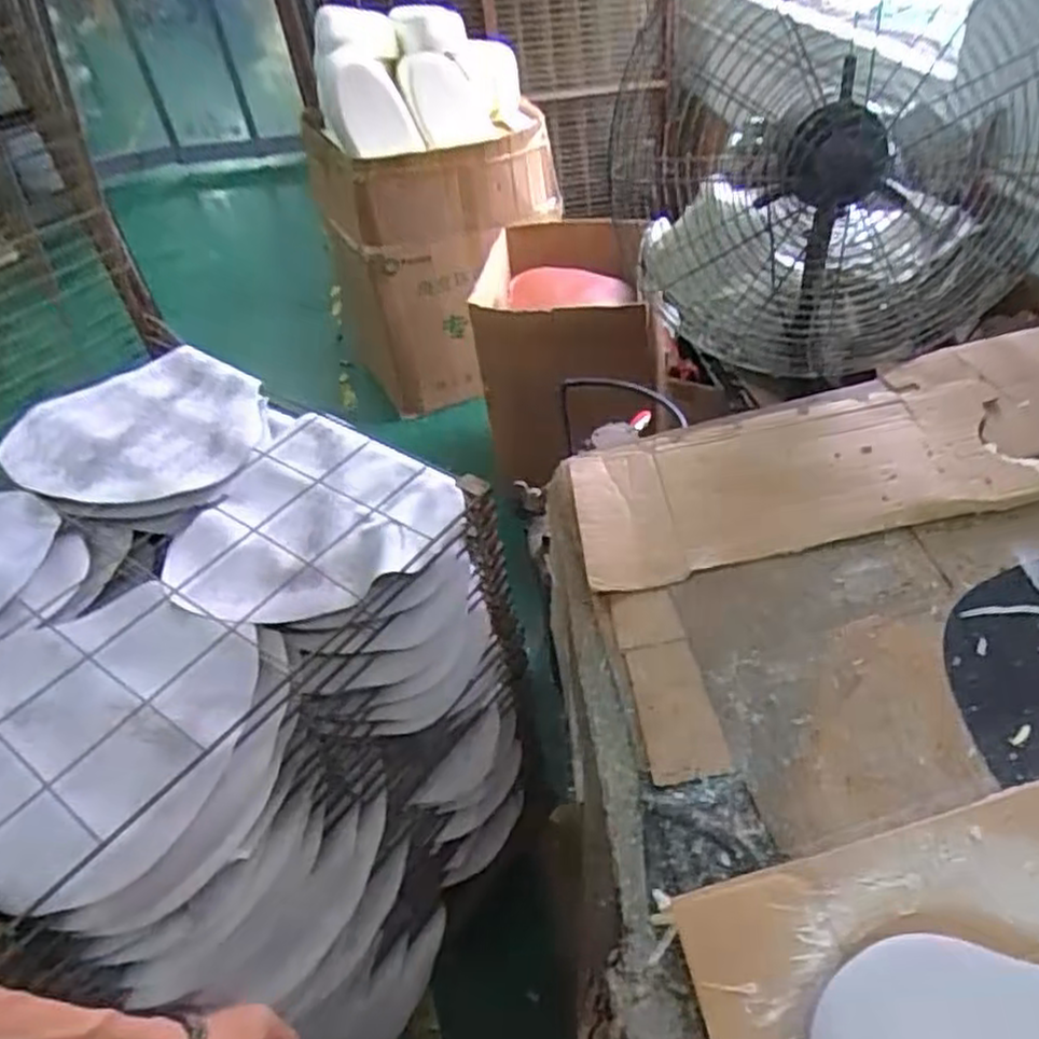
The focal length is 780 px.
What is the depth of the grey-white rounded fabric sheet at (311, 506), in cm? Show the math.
Edges: (162, 581), (463, 496)
Physical span ≈ 36.9 cm
Span in pixels = √((463 - 162)² + (581 - 496)²) = 313 px
Depth = focal length × physical span / span in pixels = 780 × 36.9 / 313 = 92.0 cm
